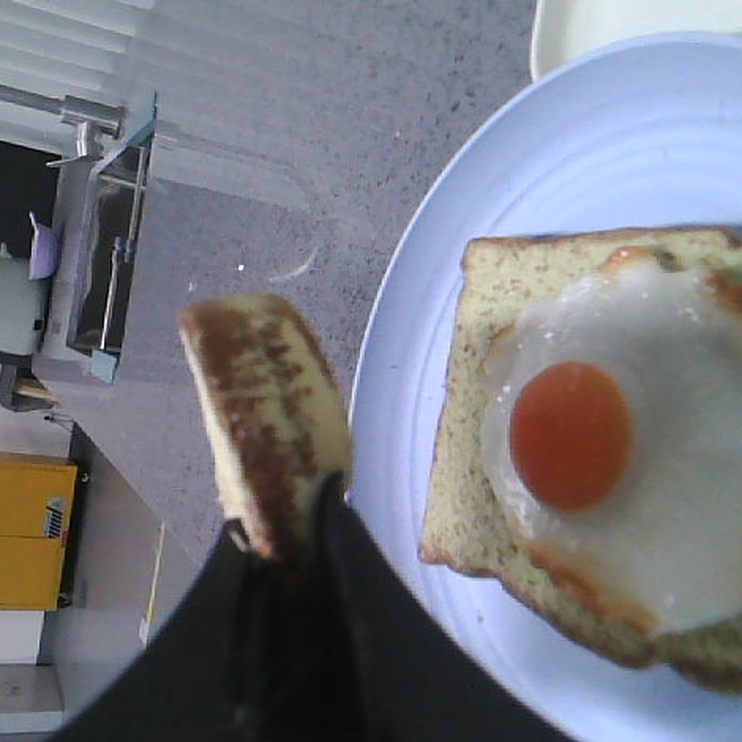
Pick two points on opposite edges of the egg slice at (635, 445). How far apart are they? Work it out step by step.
Physical size ≈ 7.6 cm
Edge pixels: (635, 250), (635, 625)
Apparent size = 625 - 250 = 375 px
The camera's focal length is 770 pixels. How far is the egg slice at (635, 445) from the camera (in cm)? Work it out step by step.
Distance = focal length · physical size / apparent size = 770 · 7.6 / 375 = 15.6 cm
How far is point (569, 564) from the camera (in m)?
0.170
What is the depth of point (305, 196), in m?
0.423
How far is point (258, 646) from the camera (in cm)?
8.7
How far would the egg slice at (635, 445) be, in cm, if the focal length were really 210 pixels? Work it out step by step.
Distance = focal length · physical size / apparent size = 210 · 7.6 / 375 = 4.3 cm
